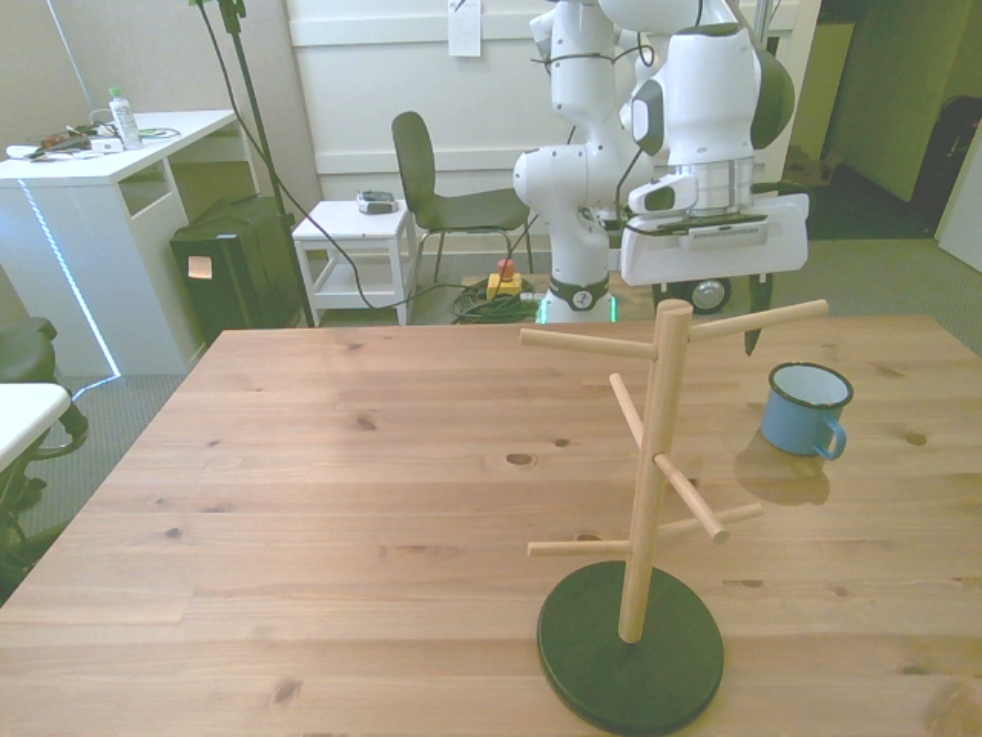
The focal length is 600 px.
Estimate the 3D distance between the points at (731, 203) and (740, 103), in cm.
9.4
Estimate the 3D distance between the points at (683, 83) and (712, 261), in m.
0.185
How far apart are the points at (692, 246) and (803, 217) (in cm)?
11.4
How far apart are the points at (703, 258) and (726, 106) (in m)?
0.155
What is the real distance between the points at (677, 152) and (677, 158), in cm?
0.6
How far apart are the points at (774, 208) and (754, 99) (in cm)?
11.2
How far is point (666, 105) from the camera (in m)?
0.629
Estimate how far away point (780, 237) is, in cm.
64.7
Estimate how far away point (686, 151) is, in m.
0.618
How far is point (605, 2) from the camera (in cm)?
78.1
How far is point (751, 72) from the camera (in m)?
0.588
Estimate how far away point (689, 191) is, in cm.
62.2
